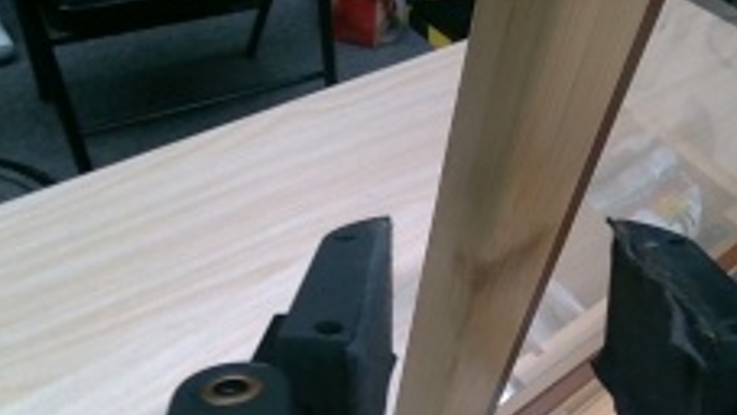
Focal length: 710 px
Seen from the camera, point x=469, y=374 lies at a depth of 13.7 centimetres.
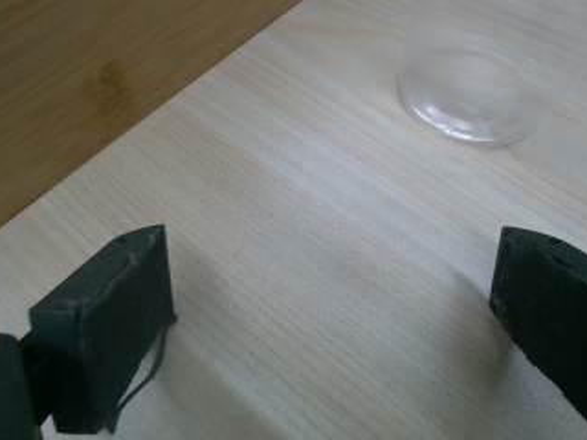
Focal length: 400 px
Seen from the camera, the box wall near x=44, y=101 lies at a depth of 10.2 centimetres.
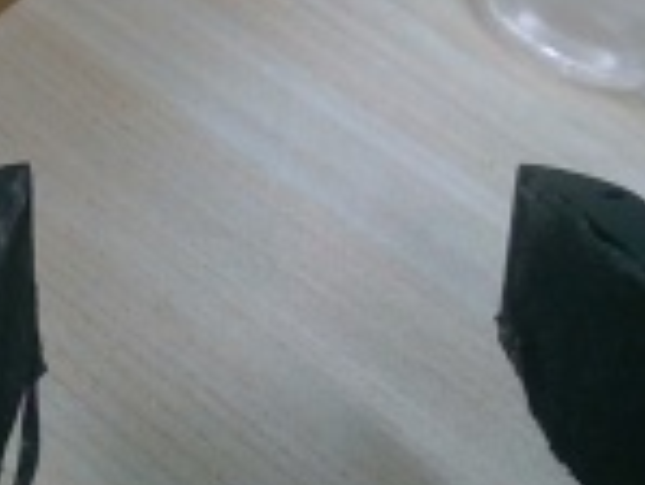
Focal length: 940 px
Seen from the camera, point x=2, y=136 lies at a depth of 14.4 centimetres.
